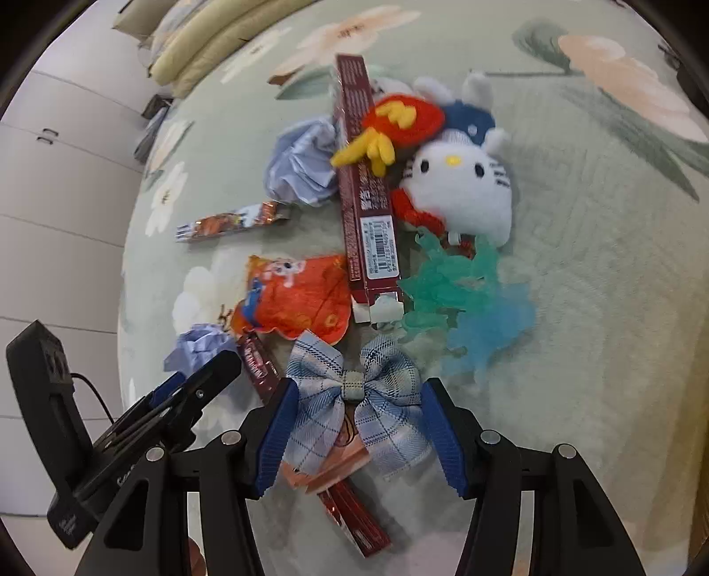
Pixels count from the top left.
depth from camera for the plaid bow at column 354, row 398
Around 11.3 cm

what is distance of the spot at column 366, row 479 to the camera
Around 13.0 cm

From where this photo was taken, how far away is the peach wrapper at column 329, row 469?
Around 10.9 cm

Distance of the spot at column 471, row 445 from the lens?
Around 7.2 cm

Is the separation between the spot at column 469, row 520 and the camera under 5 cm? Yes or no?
No

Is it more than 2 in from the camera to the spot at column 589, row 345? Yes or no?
Yes

